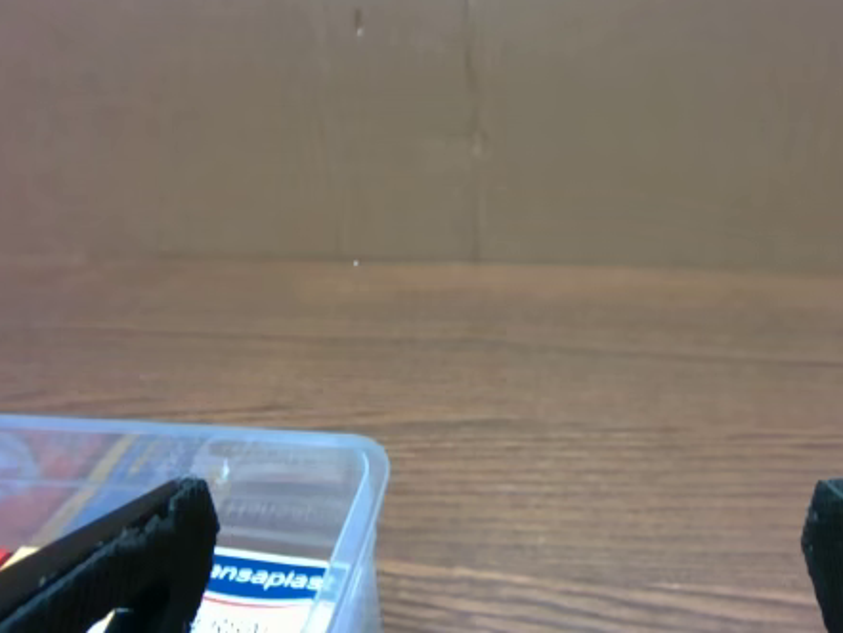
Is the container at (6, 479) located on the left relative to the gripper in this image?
Yes.
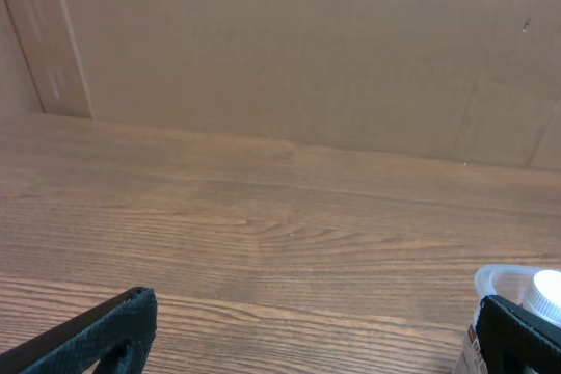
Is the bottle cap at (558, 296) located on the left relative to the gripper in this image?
No.
